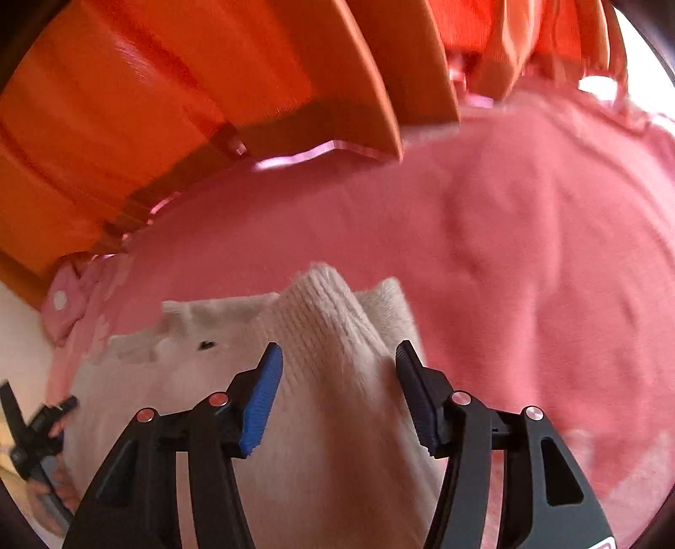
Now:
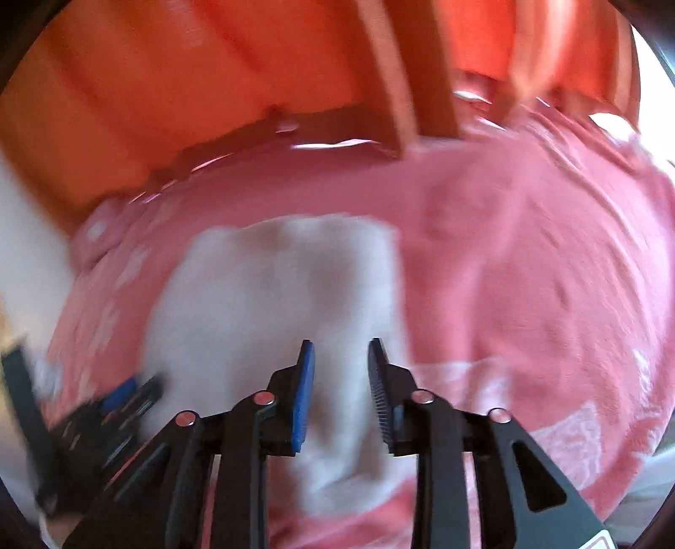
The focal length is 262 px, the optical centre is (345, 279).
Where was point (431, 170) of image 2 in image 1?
[435, 168]
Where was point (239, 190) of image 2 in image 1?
[193, 236]
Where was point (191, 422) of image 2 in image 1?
on the gripper
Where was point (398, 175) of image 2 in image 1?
[395, 182]
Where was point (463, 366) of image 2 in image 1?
hidden
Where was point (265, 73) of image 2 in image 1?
[203, 85]
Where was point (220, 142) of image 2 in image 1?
[168, 179]
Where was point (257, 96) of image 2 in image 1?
[200, 117]
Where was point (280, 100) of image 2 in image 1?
[226, 115]
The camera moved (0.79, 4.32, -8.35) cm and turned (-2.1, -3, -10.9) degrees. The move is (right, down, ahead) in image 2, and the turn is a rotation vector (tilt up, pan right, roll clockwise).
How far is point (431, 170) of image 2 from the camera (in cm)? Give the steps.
In image 1: (435, 168)
Lens distortion: too large to triangulate
Depth: about 29.8 cm
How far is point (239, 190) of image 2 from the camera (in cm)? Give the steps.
In image 1: (193, 236)
Lens distortion: too large to triangulate
Depth: about 37.2 cm
